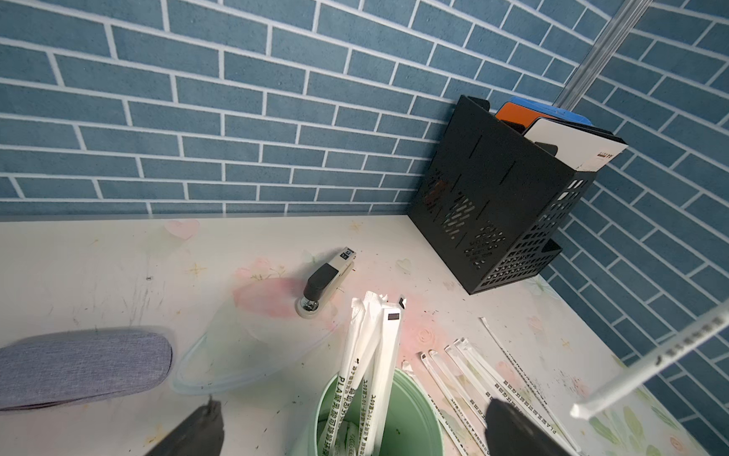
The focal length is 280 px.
<question>Which one is less deep in the scene, the point at (x=449, y=417) or the grey case at (x=65, y=370)?</question>
<answer>the grey case at (x=65, y=370)</answer>
<question>Which one is closer to the lens, the stapler at (x=327, y=279) or the point at (x=146, y=351), in this image?</question>
<answer>the point at (x=146, y=351)</answer>
<question>Find the black file holder and give the pixel.</question>
<answer>(x=499, y=205)</answer>
<question>Which is the more faraway one, the point at (x=101, y=335) or the point at (x=179, y=116)?</question>
<answer>the point at (x=179, y=116)</answer>
<question>i need the depth for the point at (x=665, y=322)</question>
<answer>59.7 cm</answer>
